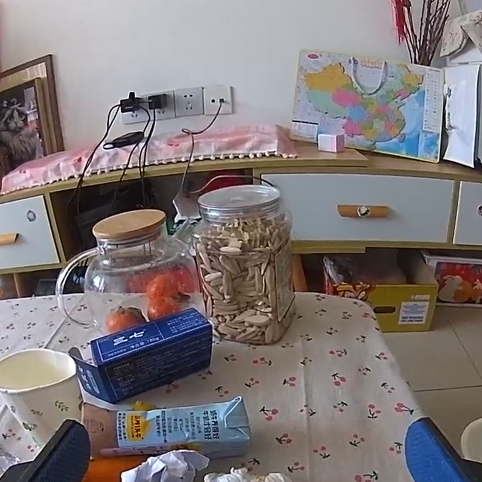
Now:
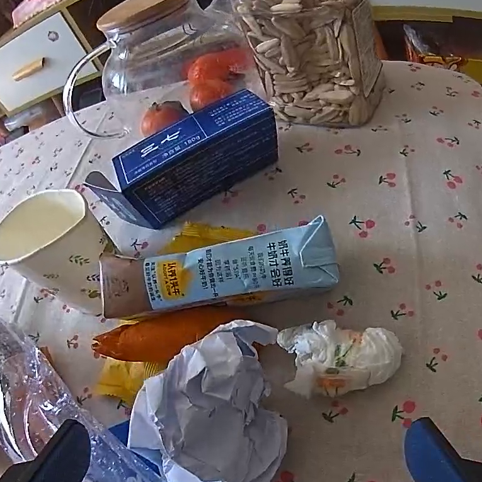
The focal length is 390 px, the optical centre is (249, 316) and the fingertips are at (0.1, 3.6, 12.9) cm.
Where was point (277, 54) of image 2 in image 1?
[219, 284]
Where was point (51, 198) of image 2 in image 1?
[44, 354]
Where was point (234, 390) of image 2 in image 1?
out of view
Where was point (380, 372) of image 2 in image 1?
out of view
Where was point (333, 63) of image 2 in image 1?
[257, 294]
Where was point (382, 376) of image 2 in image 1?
out of view
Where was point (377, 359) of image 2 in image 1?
out of view
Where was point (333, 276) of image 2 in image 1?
[246, 436]
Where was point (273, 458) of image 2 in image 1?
out of view
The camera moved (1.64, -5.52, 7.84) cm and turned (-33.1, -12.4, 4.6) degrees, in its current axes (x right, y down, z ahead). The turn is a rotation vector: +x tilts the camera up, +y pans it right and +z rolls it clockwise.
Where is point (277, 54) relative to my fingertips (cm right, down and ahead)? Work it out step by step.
Same point in image 1: (219, 284)
Lens distortion: too large to triangulate
Depth by eye ≈ 23.2 cm
Right of the camera ≈ 2.0 cm
Down from the camera ≈ -18.7 cm
From the fingertips = (right, down, depth) - fingertips = (2.0, -18.7, 23.2) - (0.1, 3.6, 12.9) = (1.9, -22.3, 10.3) cm
Between the fingers? no
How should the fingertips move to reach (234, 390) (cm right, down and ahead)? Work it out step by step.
Same point in image 1: out of view, so can't triangulate
Depth by eye ≈ 14.1 cm
Right of the camera = (x - centre x) · depth / focal length = (234 - 249) · 14.1 / 390 = -0.5 cm
Down from the camera = (y - centre y) · depth / focal length = (390 - 316) · 14.1 / 390 = 2.7 cm
From the fingertips = (right, down, depth) - fingertips = (-0.5, 2.7, 14.1) - (0.1, 3.6, 12.9) = (-0.6, -0.9, 1.2) cm
Between the fingers? maybe
